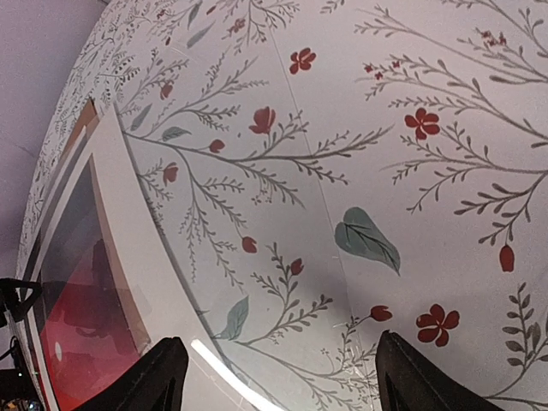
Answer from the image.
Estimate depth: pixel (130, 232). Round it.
19 centimetres
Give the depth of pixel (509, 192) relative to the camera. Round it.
9 centimetres
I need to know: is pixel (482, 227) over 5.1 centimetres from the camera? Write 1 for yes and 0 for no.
1
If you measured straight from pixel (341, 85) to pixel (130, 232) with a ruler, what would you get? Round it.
17 centimetres
